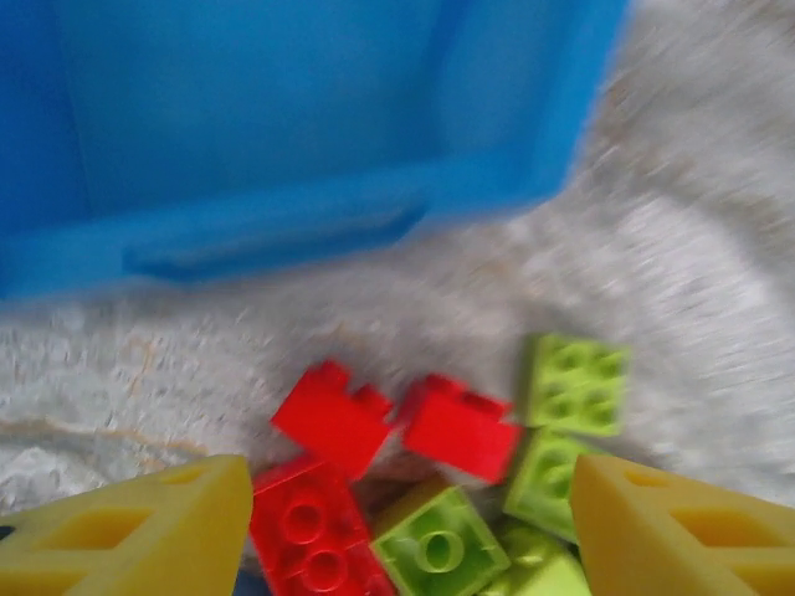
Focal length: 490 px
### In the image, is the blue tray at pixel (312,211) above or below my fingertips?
Above.

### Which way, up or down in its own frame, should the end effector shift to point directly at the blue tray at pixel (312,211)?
up

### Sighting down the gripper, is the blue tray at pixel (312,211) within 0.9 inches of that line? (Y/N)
N.

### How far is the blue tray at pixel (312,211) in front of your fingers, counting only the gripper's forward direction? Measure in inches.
1.9

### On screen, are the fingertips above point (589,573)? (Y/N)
Y.

